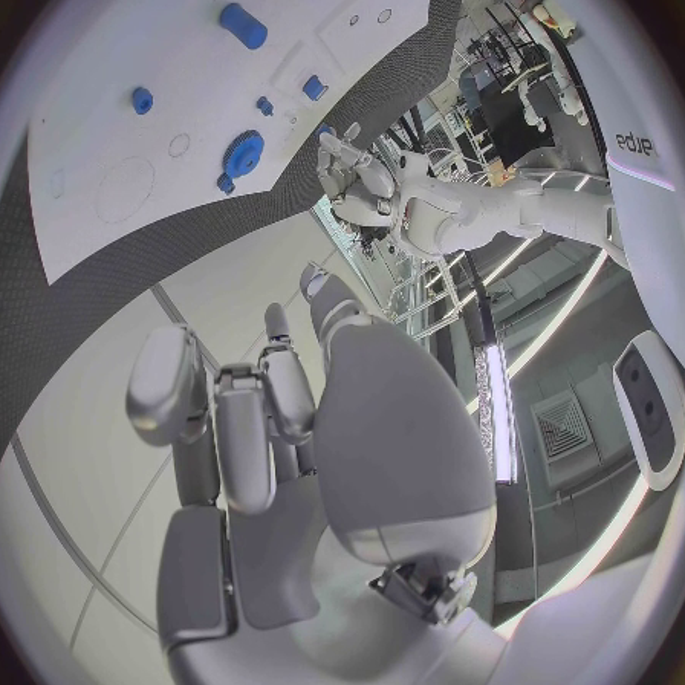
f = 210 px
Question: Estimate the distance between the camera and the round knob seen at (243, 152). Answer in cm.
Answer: 20

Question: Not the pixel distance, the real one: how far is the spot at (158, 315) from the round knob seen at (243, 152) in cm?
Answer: 92

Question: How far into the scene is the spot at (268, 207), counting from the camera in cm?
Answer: 45

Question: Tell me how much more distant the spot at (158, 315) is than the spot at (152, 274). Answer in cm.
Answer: 49

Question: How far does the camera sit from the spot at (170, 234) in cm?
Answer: 22

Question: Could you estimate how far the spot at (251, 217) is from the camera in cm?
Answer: 43

